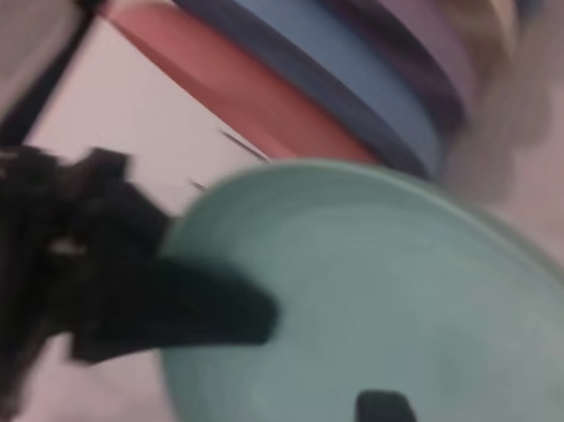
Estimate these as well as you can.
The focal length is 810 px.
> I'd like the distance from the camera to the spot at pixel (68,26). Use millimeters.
Depth: 1626 mm.
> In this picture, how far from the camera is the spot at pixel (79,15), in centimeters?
Looks like 164.1 cm.
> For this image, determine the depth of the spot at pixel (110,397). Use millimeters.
Somewhere near 625 mm.
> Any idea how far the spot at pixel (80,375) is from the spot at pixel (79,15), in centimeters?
It comes to 113.9 cm.
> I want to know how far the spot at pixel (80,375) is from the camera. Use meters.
About 0.662 m from the camera.
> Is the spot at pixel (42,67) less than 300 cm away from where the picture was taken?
Yes
